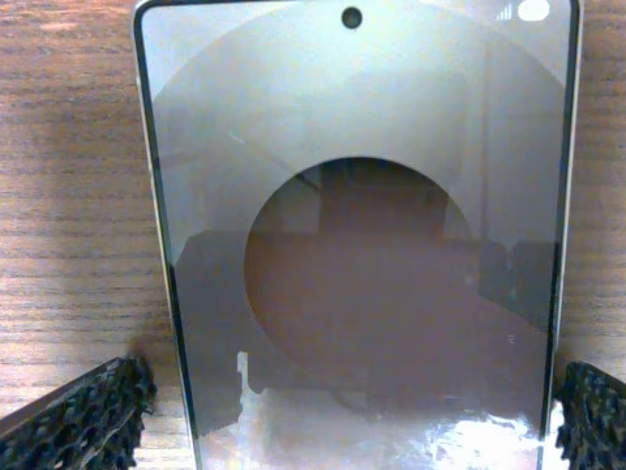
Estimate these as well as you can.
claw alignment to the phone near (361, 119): Right by 1 millimetre / up by 57 millimetres.
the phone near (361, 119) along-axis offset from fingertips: 6 millimetres.
